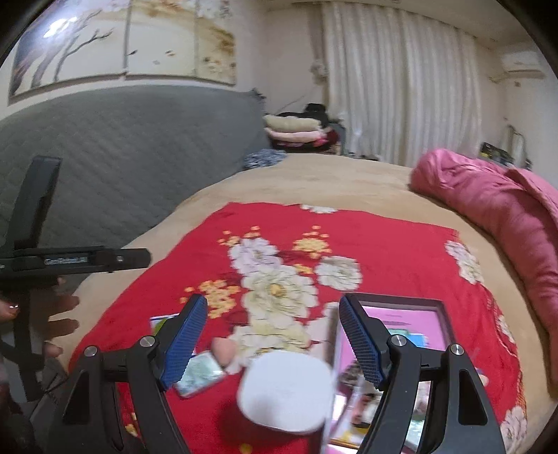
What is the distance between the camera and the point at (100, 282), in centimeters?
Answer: Roughly 42.9 cm from the viewpoint.
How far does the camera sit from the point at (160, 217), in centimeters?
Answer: It's 78.0 cm away.
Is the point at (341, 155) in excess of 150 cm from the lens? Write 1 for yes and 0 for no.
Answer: 1
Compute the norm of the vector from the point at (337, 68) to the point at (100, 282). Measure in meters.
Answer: 2.926 m
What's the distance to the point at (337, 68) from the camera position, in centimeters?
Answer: Roughly 206.9 cm.
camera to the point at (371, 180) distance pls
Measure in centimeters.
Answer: Its depth is about 110.7 cm.
